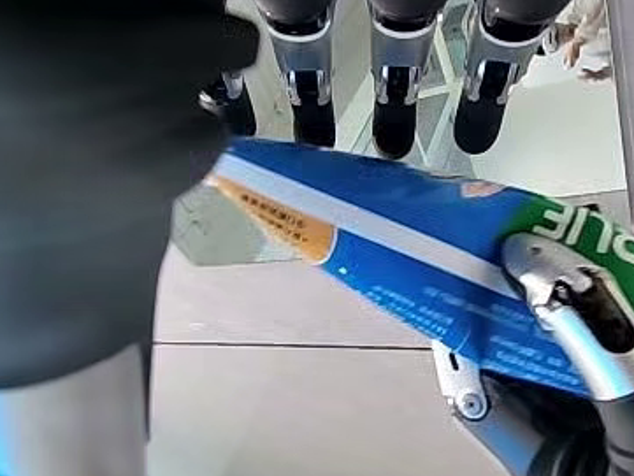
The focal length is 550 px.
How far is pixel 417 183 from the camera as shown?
0.567 feet

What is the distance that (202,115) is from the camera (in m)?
0.071

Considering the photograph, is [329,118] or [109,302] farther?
[329,118]

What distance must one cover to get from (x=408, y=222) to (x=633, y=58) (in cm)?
38.6

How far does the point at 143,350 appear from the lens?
80 millimetres

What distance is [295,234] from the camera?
178mm

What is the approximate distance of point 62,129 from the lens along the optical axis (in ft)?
0.191

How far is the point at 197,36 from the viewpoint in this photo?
0.065 meters

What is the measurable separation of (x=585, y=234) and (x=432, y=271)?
4.6cm

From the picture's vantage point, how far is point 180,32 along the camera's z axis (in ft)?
0.207

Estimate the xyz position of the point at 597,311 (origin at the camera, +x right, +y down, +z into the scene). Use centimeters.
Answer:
(7.0, 1.8, 13.1)

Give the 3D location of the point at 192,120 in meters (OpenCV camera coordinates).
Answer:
(-0.015, -0.014, 0.069)

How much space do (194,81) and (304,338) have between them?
0.779m

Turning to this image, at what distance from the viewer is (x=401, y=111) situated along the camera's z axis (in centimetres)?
20.3

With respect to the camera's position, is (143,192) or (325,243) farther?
(325,243)

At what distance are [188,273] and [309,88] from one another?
66.7 centimetres

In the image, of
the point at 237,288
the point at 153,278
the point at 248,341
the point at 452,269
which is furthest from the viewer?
the point at 248,341
